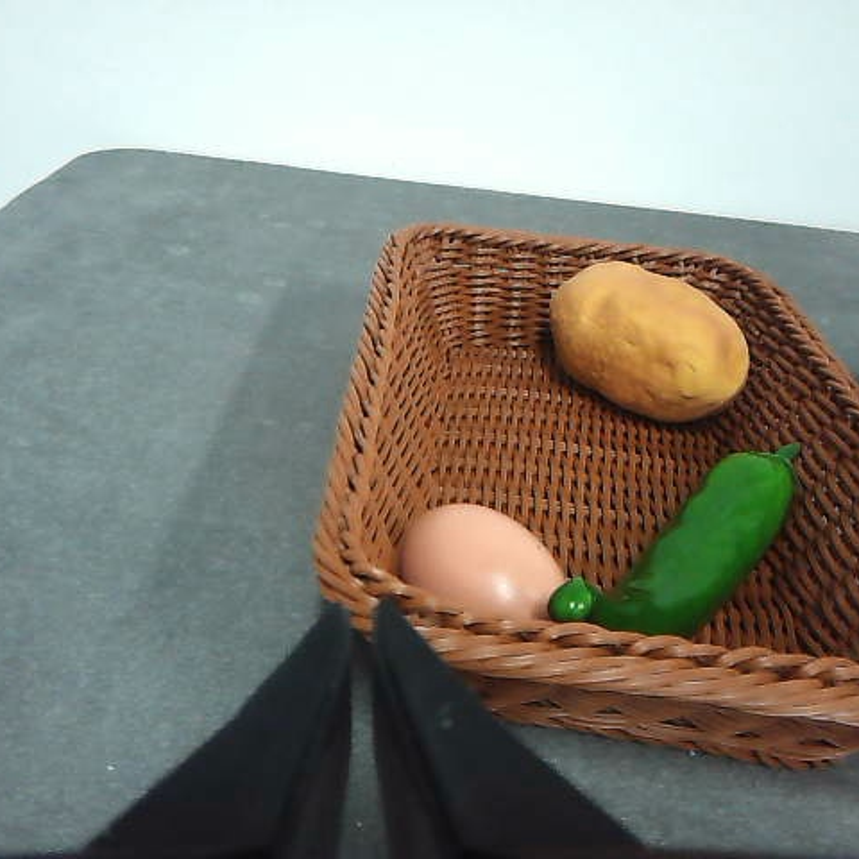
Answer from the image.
(1) To pick up the potato, how wide is it across? In cm, please. Answer in JSON.
Solution: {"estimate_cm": 6.4}
(2) How long would a straight line from the green pepper located at (698, 546) to the potato located at (652, 339) be? In cm, please. Answer in JSON.
Solution: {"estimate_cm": 11.3}
(3) What's the span of the potato along its longest direction? In cm, please. Answer in JSON.
Solution: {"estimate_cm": 9.0}
(4) Okay, the pale egg versus the gray table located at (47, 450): which one's closer to the camera? Answer in JSON.
Solution: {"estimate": "pale egg"}
(5) Please compare the brown woven basket and the potato and say which is nearer to the camera. Answer in JSON.
Solution: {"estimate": "brown woven basket"}
